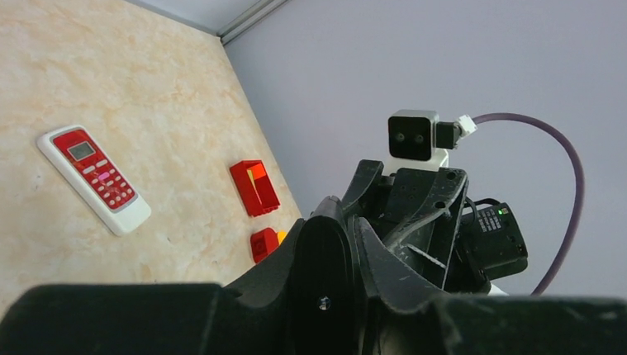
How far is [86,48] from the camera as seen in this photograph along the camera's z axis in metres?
0.497

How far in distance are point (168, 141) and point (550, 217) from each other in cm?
72.2

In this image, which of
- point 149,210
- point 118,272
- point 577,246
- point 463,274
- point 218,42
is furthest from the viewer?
point 218,42

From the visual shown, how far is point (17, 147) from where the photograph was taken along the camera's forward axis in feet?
1.213

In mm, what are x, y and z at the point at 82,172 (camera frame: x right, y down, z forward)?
(-250, -6, 397)

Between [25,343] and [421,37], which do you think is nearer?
[25,343]

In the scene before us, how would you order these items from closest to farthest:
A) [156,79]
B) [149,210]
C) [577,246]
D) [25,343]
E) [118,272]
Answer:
1. [25,343]
2. [118,272]
3. [149,210]
4. [156,79]
5. [577,246]

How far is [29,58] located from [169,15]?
373mm

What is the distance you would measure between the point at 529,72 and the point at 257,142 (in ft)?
1.878

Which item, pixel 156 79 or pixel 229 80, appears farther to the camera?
pixel 229 80

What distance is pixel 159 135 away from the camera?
545 millimetres

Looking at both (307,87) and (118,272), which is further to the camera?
(307,87)

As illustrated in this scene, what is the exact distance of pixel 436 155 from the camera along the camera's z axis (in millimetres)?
315

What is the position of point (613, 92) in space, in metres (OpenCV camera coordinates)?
(0.556, -0.157, 0.625)

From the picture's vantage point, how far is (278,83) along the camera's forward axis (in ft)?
2.848

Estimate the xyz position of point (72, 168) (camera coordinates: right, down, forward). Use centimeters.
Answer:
(-25.6, -0.9, 39.1)

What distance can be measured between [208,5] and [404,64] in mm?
438

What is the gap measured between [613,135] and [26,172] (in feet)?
2.923

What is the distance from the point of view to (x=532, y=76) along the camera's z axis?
67.1 cm

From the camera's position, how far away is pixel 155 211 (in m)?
0.479

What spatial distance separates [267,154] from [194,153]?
226 mm

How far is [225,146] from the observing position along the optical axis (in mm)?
681

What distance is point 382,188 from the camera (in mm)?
307
